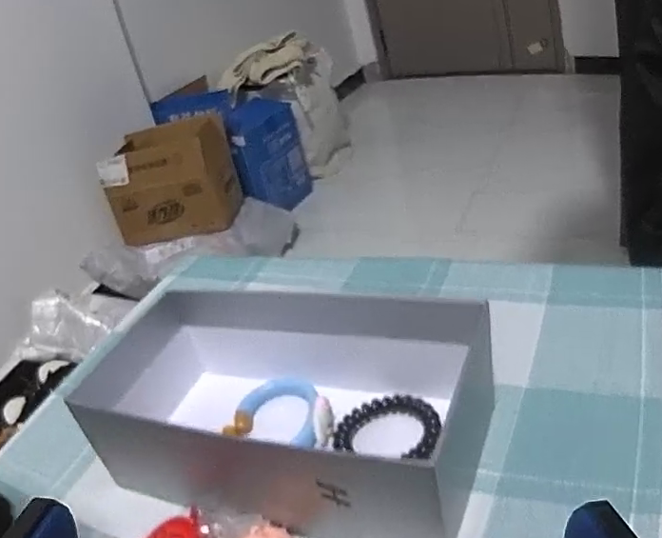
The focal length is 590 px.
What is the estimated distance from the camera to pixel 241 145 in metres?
1.393

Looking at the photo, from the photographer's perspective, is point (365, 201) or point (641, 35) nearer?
point (641, 35)

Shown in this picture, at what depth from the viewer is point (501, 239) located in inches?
49.75

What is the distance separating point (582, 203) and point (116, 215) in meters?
1.096

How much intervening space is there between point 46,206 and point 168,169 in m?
0.289

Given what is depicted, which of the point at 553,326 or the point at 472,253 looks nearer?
the point at 553,326

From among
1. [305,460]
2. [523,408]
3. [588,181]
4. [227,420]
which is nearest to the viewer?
[305,460]

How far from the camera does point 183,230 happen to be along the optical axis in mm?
1272

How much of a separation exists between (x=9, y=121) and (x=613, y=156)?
154.3 centimetres

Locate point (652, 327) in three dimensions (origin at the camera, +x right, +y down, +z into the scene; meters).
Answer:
(0.184, 0.029, 0.300)

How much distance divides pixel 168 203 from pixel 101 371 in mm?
1013

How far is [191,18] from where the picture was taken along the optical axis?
1588mm

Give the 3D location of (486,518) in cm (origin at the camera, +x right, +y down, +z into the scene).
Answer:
(6.6, 10.4, 22.5)

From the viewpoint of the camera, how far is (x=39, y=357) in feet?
3.659

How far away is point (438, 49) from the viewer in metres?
2.514

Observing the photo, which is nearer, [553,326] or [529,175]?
[553,326]

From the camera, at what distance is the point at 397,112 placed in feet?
7.231

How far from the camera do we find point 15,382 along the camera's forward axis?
107.0cm

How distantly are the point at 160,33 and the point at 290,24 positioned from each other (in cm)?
73.5

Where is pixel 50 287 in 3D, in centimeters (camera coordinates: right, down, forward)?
(-62.1, 2.9, 119.9)

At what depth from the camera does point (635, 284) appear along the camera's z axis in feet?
1.107

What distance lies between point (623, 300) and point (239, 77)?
4.629ft

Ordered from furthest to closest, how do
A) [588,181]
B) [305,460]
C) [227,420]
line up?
[588,181], [227,420], [305,460]
